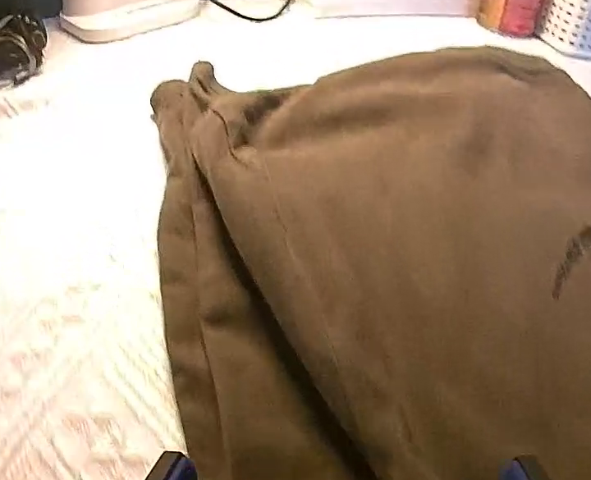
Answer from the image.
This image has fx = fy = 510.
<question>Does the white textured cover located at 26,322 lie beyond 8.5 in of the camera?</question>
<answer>No.</answer>
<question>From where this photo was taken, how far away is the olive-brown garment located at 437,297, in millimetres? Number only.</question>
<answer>160</answer>
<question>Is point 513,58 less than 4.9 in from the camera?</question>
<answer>No.</answer>
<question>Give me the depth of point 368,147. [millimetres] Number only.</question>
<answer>218</answer>
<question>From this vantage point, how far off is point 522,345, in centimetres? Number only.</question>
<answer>14.7</answer>
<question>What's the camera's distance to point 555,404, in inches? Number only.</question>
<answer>5.1</answer>
